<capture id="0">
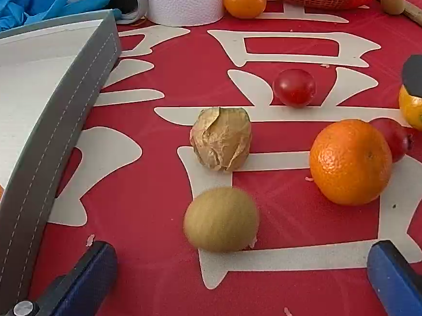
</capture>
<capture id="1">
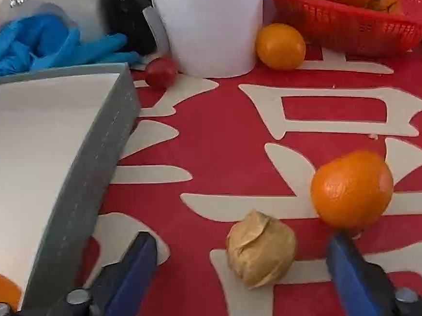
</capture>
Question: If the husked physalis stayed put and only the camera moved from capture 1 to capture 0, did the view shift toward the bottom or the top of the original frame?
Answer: the bottom

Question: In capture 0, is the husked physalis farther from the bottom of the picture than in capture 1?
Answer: yes

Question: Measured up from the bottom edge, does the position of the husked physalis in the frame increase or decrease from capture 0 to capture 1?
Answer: decrease

